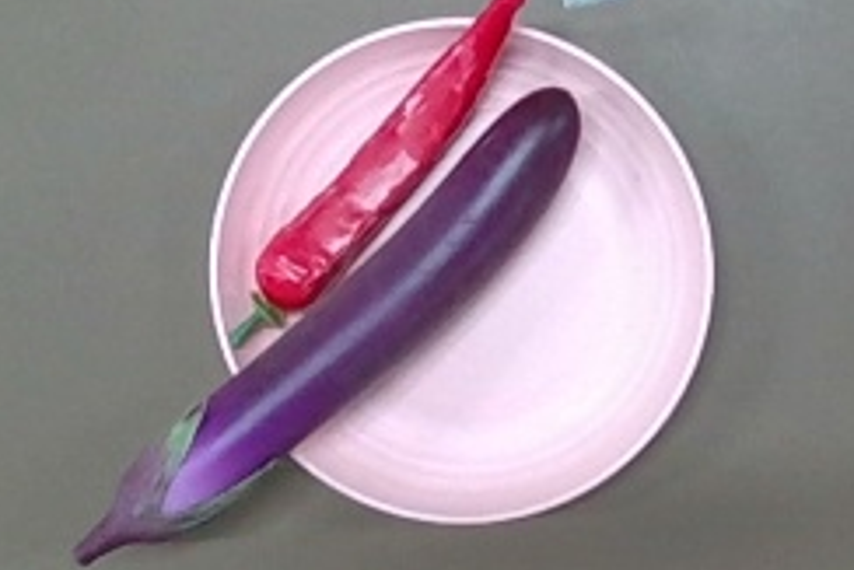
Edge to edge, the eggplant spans 3.5 centimeters.
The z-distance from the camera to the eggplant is 50.3 centimeters.
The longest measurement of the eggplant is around 23.7 centimeters.
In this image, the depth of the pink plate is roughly 54.5 centimeters.
